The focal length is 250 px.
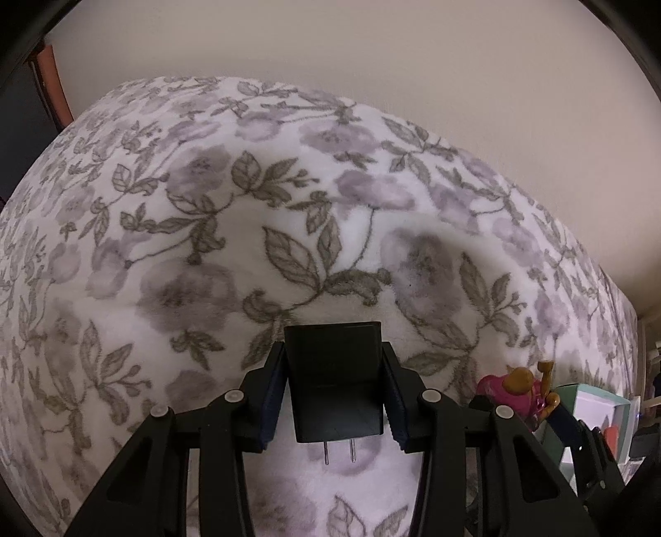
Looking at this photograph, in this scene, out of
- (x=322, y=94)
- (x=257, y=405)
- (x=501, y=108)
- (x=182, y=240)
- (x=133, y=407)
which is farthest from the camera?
(x=322, y=94)

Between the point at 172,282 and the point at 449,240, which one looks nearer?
the point at 172,282

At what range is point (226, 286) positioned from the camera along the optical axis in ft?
0.510

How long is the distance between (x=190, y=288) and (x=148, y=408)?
3.42 inches

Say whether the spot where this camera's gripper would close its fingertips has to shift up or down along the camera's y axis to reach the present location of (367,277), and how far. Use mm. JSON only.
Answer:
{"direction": "up", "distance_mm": 39}

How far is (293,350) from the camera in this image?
0.317ft

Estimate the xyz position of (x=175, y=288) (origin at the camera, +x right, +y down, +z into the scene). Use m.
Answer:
(-0.105, 0.003, 0.150)

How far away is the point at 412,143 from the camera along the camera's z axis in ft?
0.776

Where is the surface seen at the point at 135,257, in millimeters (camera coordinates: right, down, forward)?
(-150, -20, 153)

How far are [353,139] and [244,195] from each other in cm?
12.5

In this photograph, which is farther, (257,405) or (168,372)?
(168,372)

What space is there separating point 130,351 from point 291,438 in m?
0.121

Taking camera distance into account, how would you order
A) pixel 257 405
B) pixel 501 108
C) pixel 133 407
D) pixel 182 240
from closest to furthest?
pixel 257 405, pixel 133 407, pixel 182 240, pixel 501 108

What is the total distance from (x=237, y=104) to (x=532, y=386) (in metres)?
0.388

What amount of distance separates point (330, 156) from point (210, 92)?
22.9 cm

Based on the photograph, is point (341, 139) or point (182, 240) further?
point (341, 139)

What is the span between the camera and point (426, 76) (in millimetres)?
205

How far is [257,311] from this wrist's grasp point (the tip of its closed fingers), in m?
0.053

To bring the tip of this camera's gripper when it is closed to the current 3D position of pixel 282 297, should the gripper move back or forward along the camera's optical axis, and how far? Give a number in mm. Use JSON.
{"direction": "forward", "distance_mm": 27}

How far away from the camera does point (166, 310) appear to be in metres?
0.143

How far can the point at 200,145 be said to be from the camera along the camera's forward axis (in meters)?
0.204

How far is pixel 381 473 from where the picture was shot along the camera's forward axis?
0.400ft

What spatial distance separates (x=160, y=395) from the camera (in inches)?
4.81

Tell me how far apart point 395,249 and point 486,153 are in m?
0.215

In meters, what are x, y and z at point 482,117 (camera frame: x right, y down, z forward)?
(0.182, -0.198, 0.213)

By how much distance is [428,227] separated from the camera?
19.3cm

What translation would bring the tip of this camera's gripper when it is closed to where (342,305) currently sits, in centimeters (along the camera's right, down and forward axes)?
(0.8, -2.1, 3.0)
